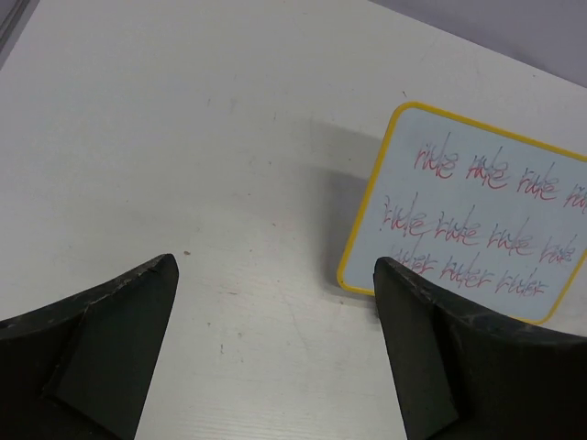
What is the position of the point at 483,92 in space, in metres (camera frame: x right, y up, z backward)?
(0.334, 0.222, -0.603)

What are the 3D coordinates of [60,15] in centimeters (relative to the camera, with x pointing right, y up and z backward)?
(-28.2, 26.1, -44.5)

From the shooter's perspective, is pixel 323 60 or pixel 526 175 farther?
pixel 323 60

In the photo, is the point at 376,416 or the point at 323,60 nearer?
the point at 376,416

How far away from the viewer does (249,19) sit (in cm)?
51.9

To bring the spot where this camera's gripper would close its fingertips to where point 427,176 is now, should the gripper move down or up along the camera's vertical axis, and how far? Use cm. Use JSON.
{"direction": "up", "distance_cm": 6.5}

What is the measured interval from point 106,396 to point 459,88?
655 mm

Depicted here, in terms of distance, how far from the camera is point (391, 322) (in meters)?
0.125

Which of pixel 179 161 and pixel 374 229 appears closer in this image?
pixel 374 229

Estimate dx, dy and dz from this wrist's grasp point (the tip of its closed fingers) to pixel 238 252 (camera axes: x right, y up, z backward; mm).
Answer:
(-50, -17, -264)

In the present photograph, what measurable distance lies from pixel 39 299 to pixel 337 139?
393 mm

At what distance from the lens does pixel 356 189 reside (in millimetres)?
479

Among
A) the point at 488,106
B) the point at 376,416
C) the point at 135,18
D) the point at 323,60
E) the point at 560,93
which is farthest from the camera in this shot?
the point at 560,93

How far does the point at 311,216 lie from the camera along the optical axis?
45.0 cm

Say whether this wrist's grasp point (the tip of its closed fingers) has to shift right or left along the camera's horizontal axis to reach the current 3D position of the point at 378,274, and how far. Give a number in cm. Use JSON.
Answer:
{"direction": "right", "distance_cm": 4.2}

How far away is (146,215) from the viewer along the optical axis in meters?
0.399

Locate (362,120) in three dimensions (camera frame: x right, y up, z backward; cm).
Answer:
(11.0, 14.8, -51.8)

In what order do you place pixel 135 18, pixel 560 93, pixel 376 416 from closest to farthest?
1. pixel 376 416
2. pixel 135 18
3. pixel 560 93

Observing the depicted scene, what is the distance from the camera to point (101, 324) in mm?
91

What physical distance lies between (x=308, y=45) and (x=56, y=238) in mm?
424

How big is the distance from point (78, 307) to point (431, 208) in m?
0.362

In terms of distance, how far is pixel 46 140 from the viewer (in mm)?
396

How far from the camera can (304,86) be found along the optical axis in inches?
20.03

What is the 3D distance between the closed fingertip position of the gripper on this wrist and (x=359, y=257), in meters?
0.258

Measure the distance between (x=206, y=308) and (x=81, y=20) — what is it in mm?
394

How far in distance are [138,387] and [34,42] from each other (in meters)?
0.483

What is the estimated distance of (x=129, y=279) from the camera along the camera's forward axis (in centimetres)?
11.3
